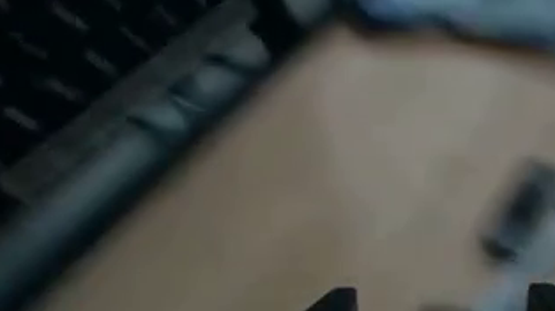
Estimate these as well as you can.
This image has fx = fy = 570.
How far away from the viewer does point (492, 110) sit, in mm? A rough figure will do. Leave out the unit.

386

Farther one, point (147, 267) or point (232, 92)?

point (232, 92)

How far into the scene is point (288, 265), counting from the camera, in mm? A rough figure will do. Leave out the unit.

338

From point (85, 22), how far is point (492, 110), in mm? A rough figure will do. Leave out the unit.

278

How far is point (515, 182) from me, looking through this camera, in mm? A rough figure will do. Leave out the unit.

324

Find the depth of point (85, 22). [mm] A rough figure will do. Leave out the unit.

416

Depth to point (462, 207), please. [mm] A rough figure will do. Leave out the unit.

325

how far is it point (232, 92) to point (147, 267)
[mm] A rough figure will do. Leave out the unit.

174

